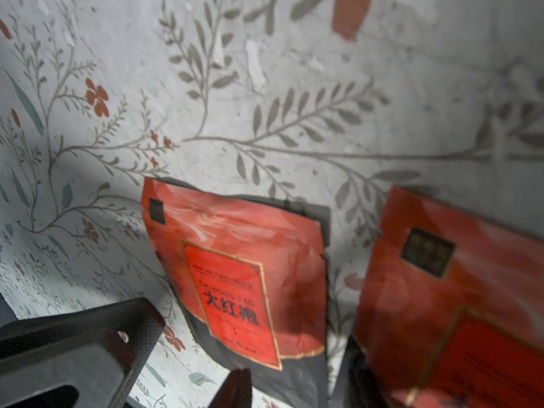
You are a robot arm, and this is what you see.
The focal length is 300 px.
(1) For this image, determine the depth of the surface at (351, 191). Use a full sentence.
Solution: The camera's distance to the surface at (351, 191) comes out to 7.0 centimetres.
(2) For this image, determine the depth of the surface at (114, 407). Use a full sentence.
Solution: The camera's distance to the surface at (114, 407) comes out to 10.3 centimetres.
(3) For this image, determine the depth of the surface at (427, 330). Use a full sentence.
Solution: The camera's distance to the surface at (427, 330) comes out to 6.8 centimetres.
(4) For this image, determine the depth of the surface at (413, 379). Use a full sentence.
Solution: The camera's distance to the surface at (413, 379) comes out to 7.5 centimetres.
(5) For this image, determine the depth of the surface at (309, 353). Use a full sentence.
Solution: The camera's distance to the surface at (309, 353) comes out to 10.2 centimetres.
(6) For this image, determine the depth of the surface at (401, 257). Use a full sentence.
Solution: The camera's distance to the surface at (401, 257) comes out to 6.7 centimetres.
